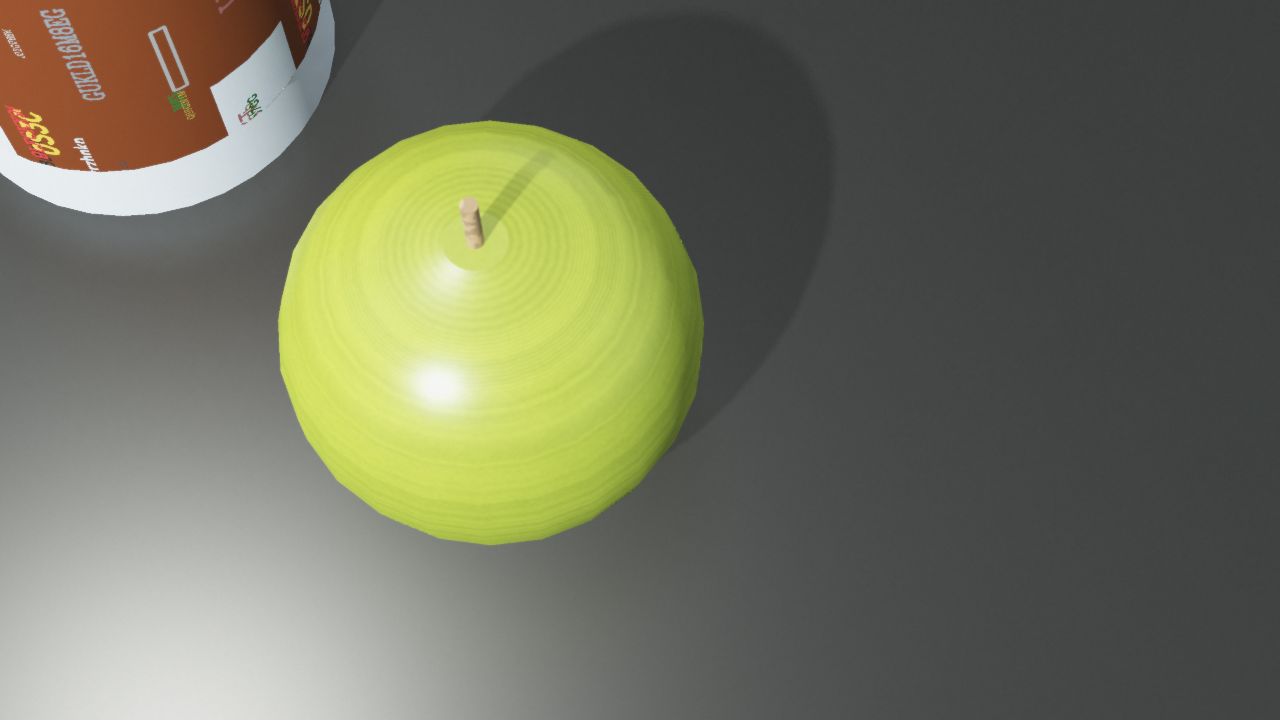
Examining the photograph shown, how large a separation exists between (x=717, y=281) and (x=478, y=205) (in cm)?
6.9

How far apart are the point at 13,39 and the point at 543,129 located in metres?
0.079

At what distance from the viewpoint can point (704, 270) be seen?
33.0cm

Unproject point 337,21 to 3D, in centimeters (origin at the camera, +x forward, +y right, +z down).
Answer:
(35.2, -5.4, -6.1)

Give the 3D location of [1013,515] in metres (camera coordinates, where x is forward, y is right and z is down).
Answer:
(0.311, 0.059, 0.025)

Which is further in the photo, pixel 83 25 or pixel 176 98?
pixel 176 98

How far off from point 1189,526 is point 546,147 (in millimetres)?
119

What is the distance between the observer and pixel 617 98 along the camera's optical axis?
344 mm

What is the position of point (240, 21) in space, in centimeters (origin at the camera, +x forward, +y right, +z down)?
(30.5, -6.2, -5.3)

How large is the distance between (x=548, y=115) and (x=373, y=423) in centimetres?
9.2

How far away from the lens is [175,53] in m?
0.299

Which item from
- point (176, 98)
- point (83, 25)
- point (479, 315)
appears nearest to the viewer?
point (479, 315)

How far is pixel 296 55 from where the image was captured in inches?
12.89

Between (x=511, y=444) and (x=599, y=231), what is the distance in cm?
3.2

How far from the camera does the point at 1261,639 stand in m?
0.302

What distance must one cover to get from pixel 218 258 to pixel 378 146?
1.33 inches

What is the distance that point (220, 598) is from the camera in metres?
0.307

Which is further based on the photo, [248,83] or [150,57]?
[248,83]

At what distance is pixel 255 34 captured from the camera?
0.311m

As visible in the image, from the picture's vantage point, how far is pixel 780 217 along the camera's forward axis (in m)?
0.334

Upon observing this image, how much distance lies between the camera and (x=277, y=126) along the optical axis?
33.4 centimetres

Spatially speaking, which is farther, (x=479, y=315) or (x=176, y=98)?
(x=176, y=98)

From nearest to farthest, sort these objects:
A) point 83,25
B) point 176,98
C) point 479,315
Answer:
point 479,315, point 83,25, point 176,98
